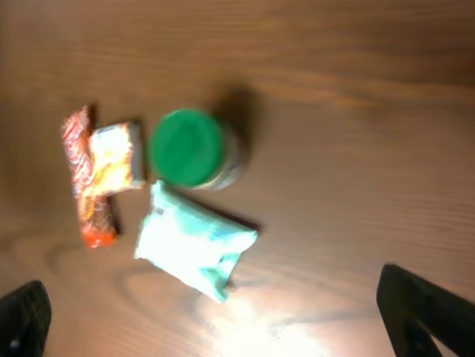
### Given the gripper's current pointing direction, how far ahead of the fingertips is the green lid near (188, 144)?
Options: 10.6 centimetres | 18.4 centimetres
18.4 centimetres

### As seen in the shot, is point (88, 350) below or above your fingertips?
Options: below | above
below

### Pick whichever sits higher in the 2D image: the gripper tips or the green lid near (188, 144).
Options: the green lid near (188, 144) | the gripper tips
the green lid near (188, 144)

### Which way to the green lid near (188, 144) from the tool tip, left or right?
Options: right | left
left

